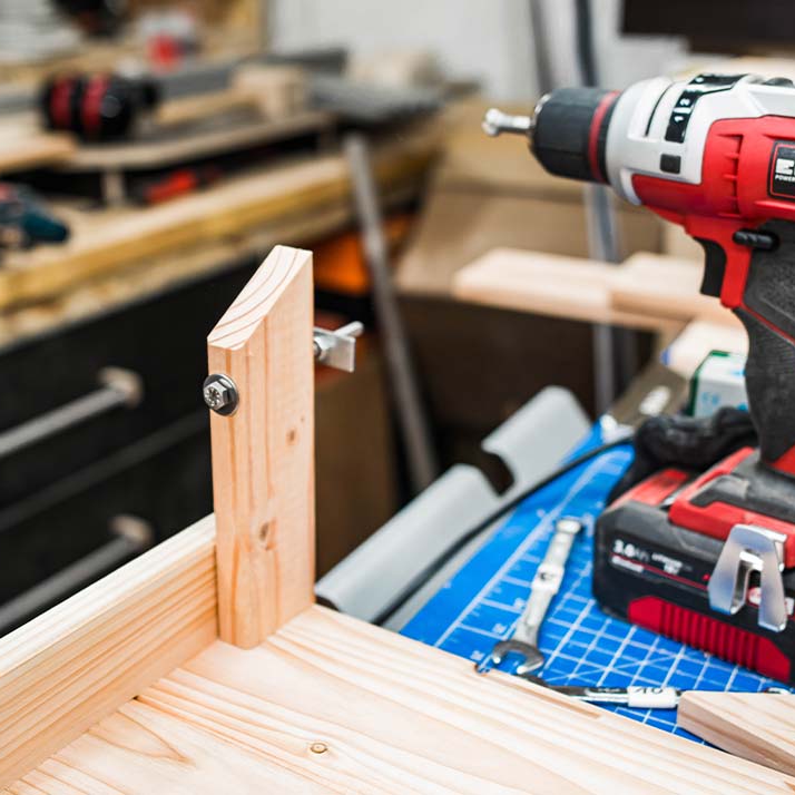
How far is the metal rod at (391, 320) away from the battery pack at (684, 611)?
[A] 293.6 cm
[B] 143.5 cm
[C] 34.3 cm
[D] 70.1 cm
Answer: [D]
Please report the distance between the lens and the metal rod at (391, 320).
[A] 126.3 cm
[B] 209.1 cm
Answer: [A]
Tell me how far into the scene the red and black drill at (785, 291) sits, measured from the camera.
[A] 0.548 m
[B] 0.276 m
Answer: [A]
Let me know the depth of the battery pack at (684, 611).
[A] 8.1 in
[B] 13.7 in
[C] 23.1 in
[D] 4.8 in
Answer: [C]
